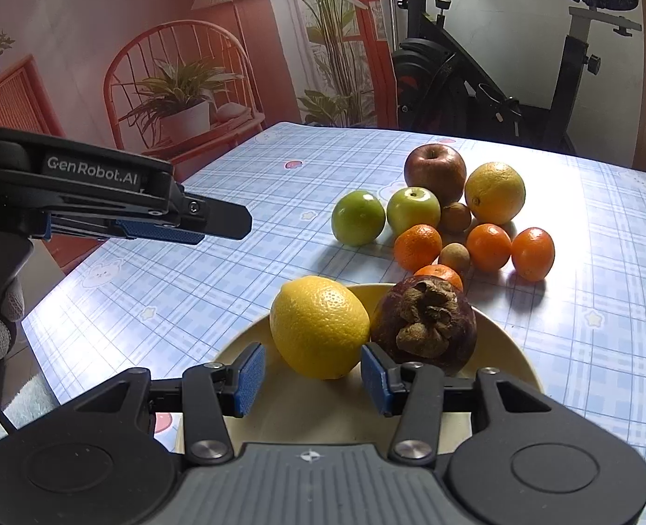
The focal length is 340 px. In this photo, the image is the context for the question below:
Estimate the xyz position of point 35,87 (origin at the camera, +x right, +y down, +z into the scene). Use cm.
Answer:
(-70.5, -43.5, 54.7)

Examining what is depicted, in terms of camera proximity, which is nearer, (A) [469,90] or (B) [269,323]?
(B) [269,323]

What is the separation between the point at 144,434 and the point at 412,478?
5.0cm

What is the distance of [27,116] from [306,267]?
0.854m

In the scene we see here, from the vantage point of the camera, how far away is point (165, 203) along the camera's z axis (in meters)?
0.119

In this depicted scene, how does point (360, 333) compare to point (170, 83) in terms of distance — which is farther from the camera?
point (170, 83)

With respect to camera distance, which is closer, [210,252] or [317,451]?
[317,451]

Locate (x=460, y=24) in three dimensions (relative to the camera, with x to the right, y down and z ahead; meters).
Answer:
(0.571, -0.958, 1.081)

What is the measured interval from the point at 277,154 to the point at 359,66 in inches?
27.90

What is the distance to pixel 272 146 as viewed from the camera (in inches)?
22.11

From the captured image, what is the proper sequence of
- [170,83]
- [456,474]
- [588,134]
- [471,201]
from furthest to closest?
[588,134], [170,83], [471,201], [456,474]

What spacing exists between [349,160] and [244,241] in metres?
0.194

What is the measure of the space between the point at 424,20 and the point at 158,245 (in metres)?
1.123

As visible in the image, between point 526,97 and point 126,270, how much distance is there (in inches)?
54.12

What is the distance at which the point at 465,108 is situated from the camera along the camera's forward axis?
1034 millimetres

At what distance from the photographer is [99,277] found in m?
0.362

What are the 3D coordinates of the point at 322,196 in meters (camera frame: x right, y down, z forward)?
(-0.001, -0.075, 0.391)

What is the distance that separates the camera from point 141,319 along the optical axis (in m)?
0.289

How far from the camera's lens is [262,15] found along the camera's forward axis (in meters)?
0.780

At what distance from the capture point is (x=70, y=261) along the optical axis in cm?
80.0

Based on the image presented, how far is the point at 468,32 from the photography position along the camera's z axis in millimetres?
1077

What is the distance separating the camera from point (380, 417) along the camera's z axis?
7.03 inches

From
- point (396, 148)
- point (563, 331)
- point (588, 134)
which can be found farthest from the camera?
point (588, 134)
